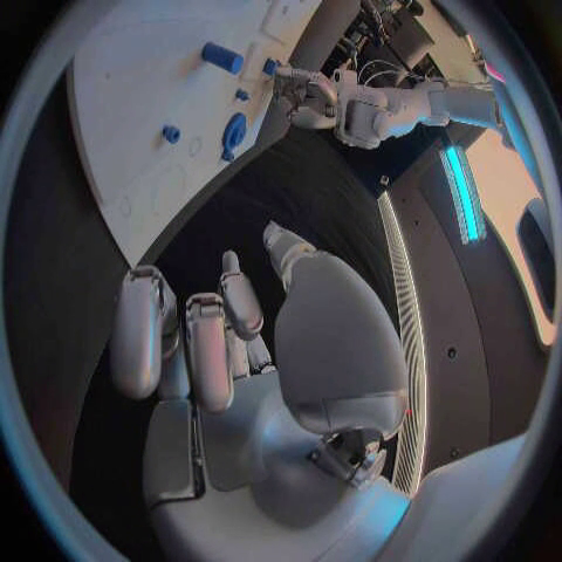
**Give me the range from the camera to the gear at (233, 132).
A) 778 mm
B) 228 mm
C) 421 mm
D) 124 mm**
B

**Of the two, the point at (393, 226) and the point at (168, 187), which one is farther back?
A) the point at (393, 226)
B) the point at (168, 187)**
A

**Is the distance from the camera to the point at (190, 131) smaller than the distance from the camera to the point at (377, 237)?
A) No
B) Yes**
B

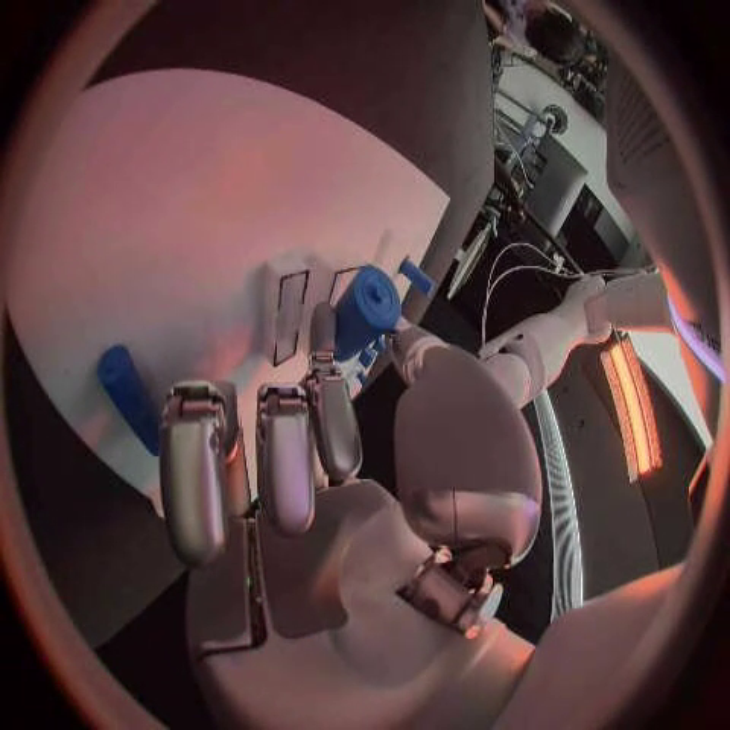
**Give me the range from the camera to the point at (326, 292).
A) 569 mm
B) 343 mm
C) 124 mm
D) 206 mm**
C

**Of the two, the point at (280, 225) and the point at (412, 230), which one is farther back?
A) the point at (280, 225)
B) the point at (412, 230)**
B

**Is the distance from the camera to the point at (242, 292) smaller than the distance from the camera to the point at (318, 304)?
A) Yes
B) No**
A

